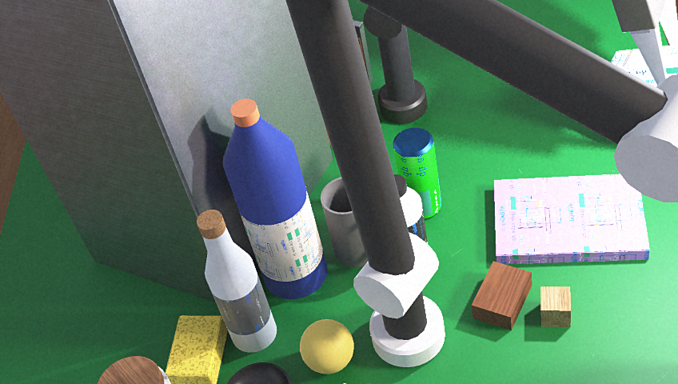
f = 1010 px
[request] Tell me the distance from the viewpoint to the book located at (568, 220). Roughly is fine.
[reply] 1.3 m.
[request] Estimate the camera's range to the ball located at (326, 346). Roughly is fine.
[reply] 1.2 m.
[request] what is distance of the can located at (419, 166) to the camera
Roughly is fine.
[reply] 1.3 m.
